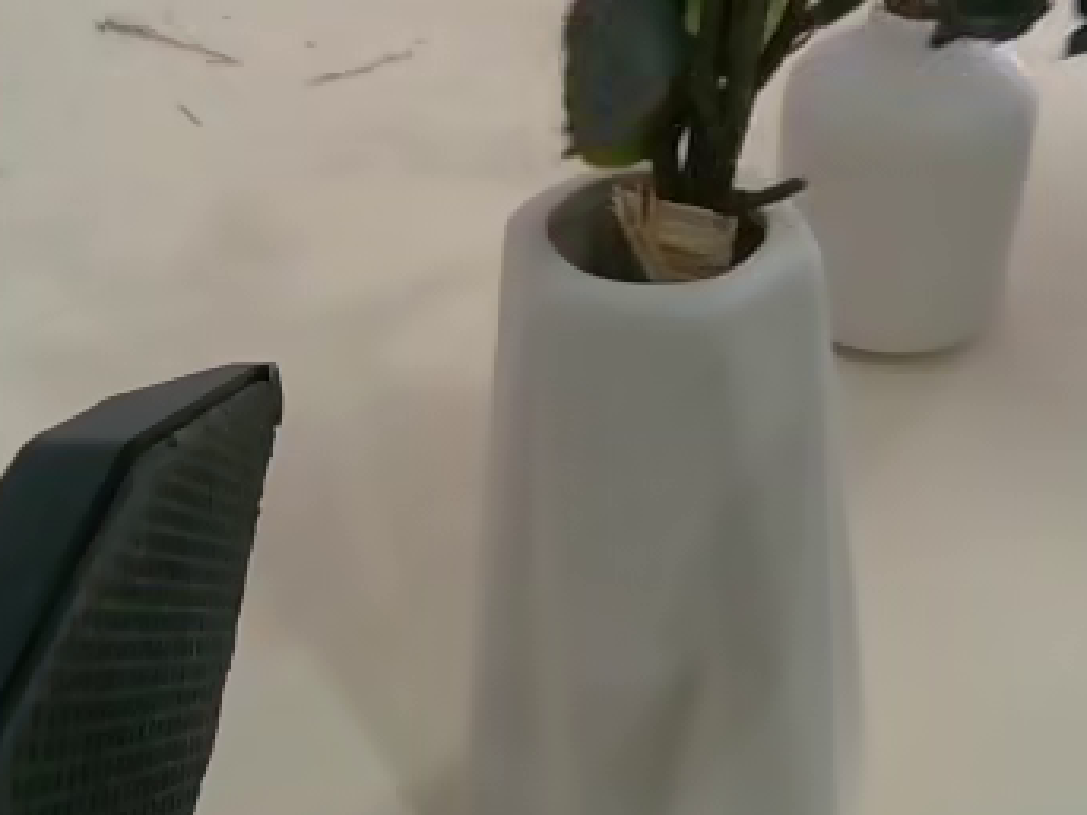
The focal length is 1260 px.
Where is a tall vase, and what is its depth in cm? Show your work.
Pixel: (660, 585)
Endpoints: (484, 581), (854, 601)
Apparent span = sqrt((854 - 484)^2 + (601 - 581)^2) = 371 px
Physical span: about 5.7 cm
Distance = focal length * physical span / apparent span = 1260 * 5.7 / 371 = 19.4 cm
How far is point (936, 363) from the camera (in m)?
0.37
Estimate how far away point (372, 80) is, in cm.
55.4
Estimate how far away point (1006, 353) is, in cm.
37.1
